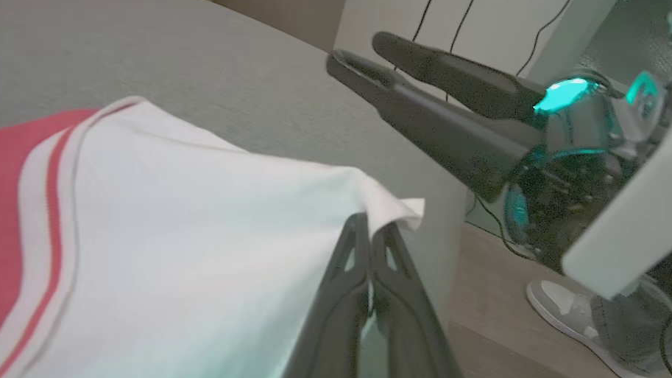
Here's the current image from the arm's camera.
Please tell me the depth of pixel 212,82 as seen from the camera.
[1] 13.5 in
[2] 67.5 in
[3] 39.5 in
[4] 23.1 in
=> [1]
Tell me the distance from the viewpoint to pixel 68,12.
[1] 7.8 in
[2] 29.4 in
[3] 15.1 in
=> [3]
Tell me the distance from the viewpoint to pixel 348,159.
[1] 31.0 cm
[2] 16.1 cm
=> [1]
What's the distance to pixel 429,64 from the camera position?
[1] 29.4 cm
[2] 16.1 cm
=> [2]
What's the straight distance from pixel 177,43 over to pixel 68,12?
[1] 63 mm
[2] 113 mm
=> [2]
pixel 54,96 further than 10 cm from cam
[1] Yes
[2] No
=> [1]
